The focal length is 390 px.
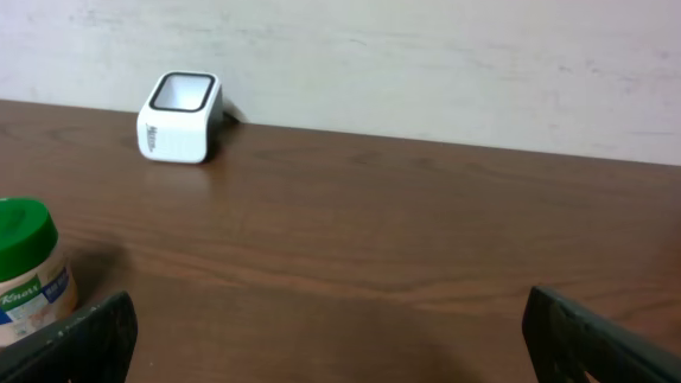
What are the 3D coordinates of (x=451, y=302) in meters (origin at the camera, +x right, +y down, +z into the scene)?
(0.092, 0.093, 0.325)

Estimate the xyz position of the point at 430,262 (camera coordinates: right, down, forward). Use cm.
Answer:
(8.4, 6.7, 36.7)

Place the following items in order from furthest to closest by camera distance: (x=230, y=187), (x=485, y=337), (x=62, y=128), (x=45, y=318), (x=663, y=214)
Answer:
(x=62, y=128)
(x=663, y=214)
(x=230, y=187)
(x=485, y=337)
(x=45, y=318)

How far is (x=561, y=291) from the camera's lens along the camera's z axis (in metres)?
0.349

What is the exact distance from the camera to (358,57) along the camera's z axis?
1.818ft

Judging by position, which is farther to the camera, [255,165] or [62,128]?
[62,128]

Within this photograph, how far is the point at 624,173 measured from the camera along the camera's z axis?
1.857ft

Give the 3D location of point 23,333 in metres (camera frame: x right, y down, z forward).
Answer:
(-0.208, 0.094, 0.244)

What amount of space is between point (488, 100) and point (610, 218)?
0.739 feet

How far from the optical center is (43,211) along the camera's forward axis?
0.809ft

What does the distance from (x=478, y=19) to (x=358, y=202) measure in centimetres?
30.5

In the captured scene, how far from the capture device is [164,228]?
1.222ft

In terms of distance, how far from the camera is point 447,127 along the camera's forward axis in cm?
60.1

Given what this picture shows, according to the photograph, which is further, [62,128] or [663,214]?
[62,128]

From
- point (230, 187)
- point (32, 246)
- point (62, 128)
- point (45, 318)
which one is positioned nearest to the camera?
point (32, 246)

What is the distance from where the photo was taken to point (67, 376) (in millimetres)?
68

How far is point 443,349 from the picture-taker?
0.936 ft

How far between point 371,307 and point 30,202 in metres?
0.260

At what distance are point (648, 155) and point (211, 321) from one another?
0.671 metres

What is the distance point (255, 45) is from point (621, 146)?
57.4cm

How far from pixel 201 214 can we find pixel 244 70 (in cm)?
27.2

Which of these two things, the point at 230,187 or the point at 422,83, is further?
the point at 422,83

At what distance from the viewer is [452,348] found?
0.943ft
